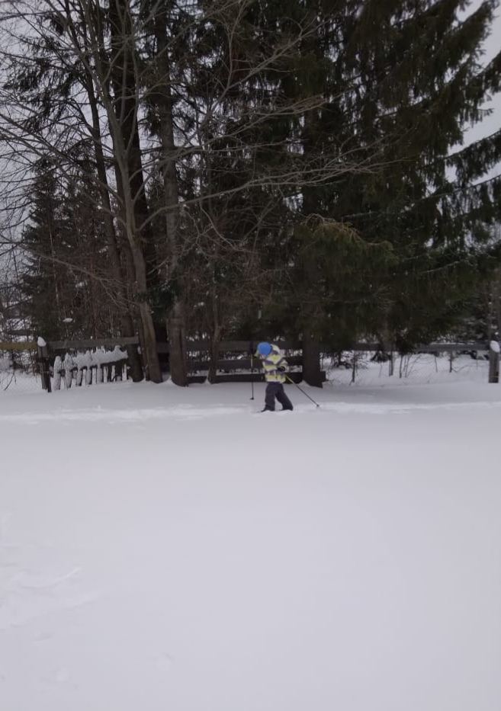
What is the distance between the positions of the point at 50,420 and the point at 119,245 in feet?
17.2

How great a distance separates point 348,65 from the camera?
8633 millimetres

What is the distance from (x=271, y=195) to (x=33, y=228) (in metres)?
6.27

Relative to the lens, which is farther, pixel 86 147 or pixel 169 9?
pixel 86 147

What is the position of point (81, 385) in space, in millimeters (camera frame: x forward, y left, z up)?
(10641, 4061, -717)

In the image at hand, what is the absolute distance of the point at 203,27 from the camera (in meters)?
8.09

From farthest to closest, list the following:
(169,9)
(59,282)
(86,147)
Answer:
(59,282) → (86,147) → (169,9)

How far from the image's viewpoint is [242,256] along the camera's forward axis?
28.3 ft

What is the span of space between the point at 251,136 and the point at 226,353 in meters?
5.42

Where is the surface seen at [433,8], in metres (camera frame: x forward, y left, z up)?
(8.05, -3.34, 6.34)

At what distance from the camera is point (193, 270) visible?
897 centimetres

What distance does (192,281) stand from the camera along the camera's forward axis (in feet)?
30.1

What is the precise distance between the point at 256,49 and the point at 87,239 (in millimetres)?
6883

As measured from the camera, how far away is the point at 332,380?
13.7 m

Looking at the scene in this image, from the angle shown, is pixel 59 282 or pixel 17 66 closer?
pixel 17 66

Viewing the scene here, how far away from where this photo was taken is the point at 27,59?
27.1ft

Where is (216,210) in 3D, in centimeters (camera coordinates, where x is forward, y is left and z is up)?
(943, 72, 309)

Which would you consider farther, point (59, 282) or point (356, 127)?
point (59, 282)

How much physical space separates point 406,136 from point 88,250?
8.72m

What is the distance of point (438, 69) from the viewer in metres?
7.94

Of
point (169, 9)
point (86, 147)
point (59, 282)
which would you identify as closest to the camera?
point (169, 9)

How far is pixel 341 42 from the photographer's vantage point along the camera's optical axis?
876 cm

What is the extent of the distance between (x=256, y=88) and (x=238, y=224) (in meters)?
2.57
